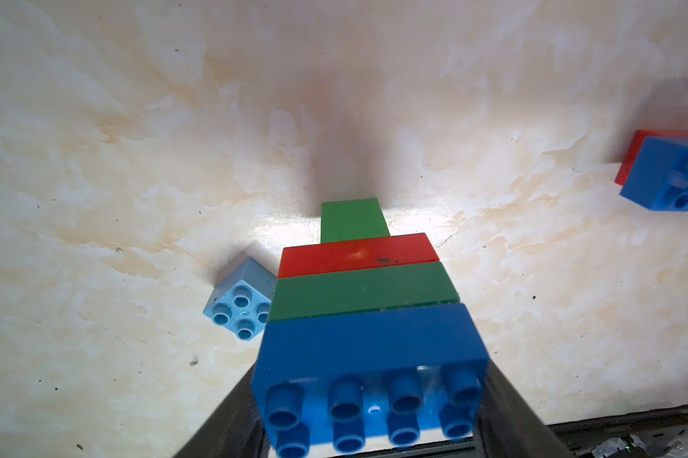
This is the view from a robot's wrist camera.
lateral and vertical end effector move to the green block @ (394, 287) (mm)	right by 10, up by 23
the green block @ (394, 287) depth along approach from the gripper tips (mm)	16
